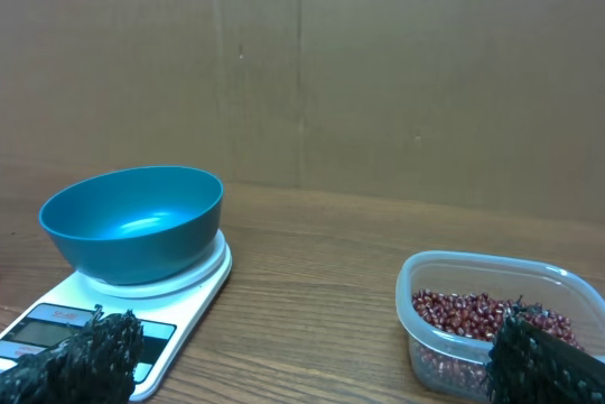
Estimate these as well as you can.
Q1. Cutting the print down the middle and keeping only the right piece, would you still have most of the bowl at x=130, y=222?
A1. no

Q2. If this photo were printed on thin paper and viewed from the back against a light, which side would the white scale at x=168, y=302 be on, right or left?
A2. right

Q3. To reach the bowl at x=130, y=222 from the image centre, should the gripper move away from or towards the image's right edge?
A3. away from

